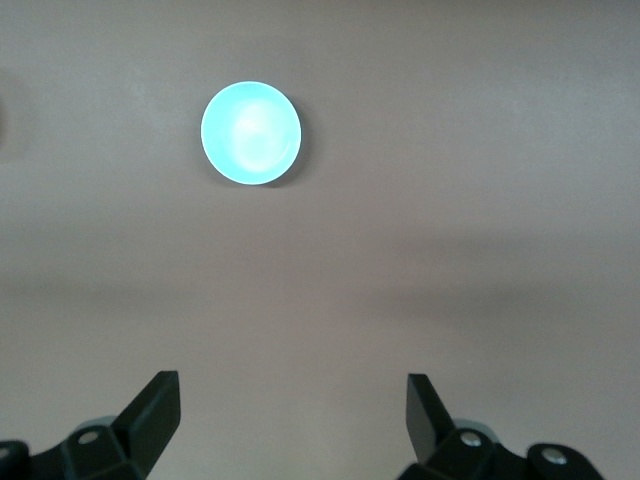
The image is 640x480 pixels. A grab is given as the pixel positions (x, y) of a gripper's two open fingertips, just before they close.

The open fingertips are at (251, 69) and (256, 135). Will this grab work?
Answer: Yes

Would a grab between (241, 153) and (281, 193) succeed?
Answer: No

